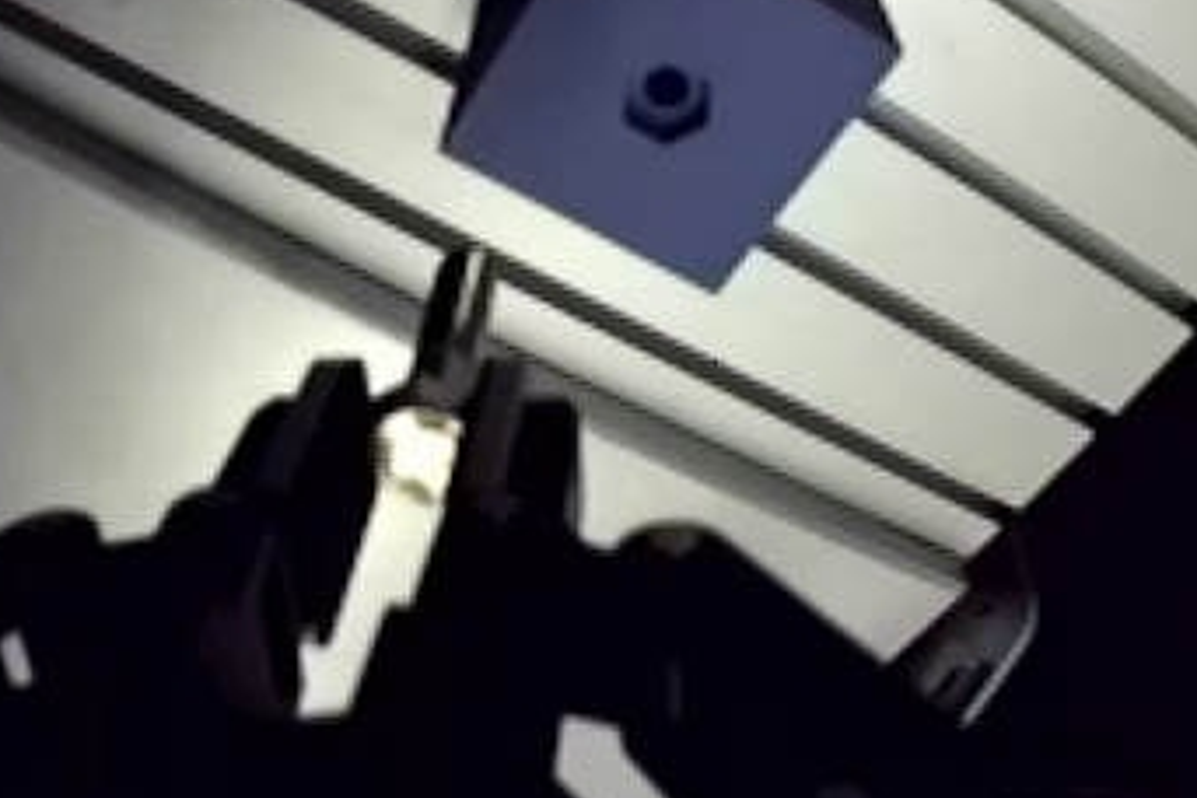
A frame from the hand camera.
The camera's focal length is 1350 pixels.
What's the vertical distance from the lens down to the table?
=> 332 mm.
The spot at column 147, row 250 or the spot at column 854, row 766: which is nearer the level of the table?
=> The spot at column 147, row 250.
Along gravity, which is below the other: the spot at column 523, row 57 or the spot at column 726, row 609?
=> The spot at column 523, row 57.
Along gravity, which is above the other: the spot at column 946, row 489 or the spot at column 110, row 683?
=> The spot at column 110, row 683.
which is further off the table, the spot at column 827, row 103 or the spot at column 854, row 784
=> The spot at column 854, row 784.
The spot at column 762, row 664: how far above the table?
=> 258 mm.
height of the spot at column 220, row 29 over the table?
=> 0 mm.
